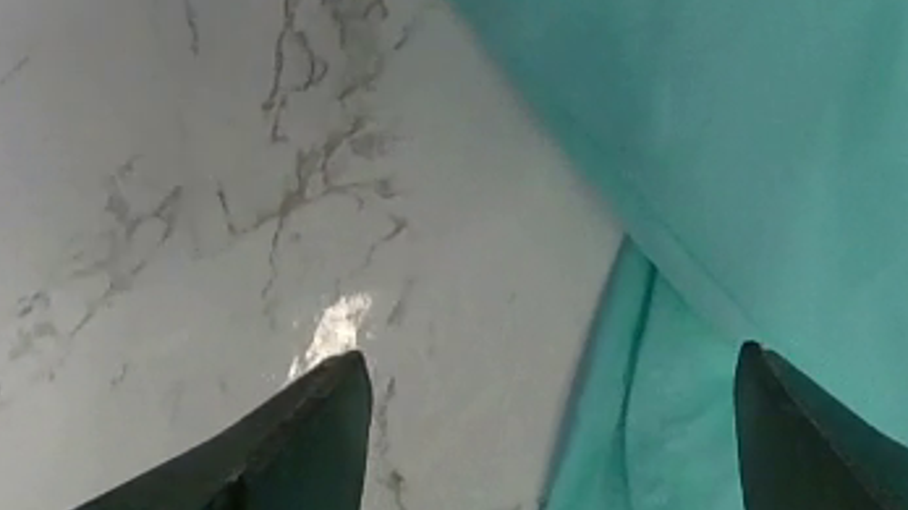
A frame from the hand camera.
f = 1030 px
Q1. You're trying to reach the teal cloth near (x=901, y=132). Move left or right?
A1. right

Q2. Is the teal cloth near (x=901, y=132) still farther away than 45 mm along the line the tool tip is pointing? (Y/N)
A2. Y

